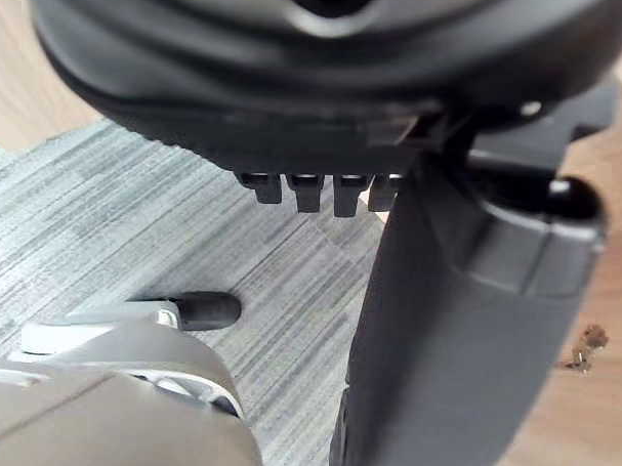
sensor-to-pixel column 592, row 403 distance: 42.7 cm
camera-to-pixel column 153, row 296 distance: 54.1 cm
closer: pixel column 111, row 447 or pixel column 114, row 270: pixel column 111, row 447
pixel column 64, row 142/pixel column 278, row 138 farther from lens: pixel column 64, row 142
